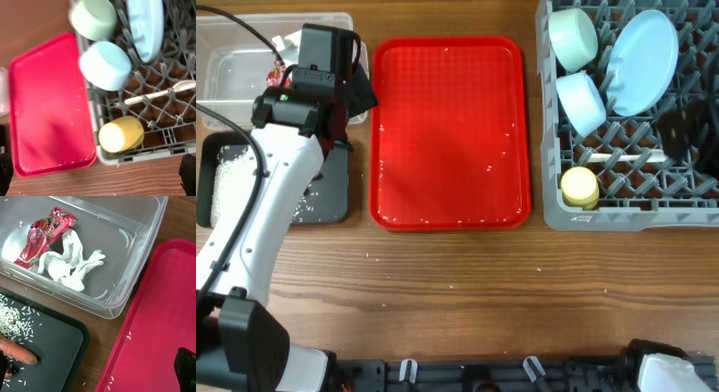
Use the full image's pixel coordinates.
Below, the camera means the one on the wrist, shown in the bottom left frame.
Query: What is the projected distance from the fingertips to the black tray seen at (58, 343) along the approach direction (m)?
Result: That'd be 0.149 m.
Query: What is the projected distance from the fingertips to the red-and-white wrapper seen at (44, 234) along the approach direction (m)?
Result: That'd be 0.234 m.
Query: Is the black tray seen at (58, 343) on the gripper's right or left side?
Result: Left, no doubt.
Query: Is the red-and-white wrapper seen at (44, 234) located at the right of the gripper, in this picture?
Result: No
